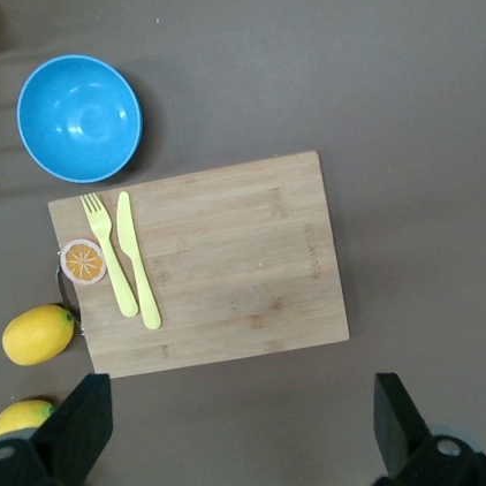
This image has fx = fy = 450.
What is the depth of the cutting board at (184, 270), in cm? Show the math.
Physical size ≈ 32.2 cm
Opposite edges: (75, 289), (333, 245)
Size in pixels = √((333 - 75)² + (289 - 245)²) = 262 px
Distance = focal length · physical size / size in pixels = 450 · 32.2 / 262 = 55.3 cm
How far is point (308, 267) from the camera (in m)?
0.538
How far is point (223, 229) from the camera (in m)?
0.533
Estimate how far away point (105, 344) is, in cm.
56.4
